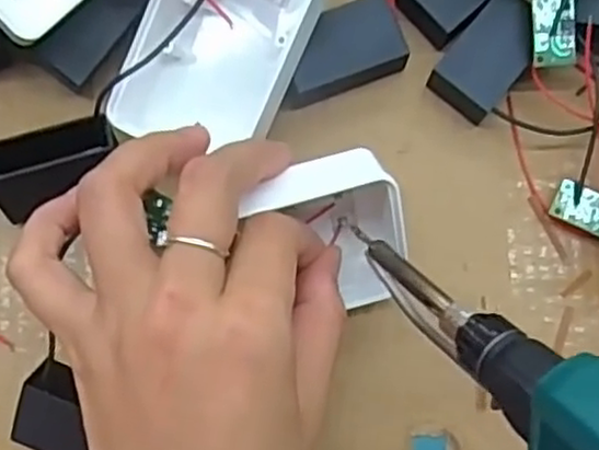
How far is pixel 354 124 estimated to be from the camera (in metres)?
0.324

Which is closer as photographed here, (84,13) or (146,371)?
(146,371)

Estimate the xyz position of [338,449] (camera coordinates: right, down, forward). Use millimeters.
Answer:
(16, 88, 298)

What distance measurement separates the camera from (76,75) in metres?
0.306

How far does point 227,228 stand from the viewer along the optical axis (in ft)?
0.784

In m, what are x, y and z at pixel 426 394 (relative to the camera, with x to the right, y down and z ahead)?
(0.051, 0.068, 0.301)

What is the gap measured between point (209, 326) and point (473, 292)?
0.135m

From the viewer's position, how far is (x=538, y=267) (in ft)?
1.021

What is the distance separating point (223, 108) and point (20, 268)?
0.378 feet

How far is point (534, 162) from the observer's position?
0.321 metres

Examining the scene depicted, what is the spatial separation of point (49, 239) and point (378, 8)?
0.520 feet

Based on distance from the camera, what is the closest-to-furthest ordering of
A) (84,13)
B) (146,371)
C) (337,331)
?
(146,371), (337,331), (84,13)

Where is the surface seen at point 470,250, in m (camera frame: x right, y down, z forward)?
(0.070, 0.010, 0.314)

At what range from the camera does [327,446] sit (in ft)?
0.976

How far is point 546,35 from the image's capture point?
12.05 inches

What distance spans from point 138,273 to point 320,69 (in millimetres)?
123

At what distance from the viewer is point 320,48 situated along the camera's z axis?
314mm

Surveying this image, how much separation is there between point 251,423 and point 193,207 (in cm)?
6.6

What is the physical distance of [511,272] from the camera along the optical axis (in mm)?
311

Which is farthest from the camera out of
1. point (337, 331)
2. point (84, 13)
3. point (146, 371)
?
point (84, 13)

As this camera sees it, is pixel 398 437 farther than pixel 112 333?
Yes
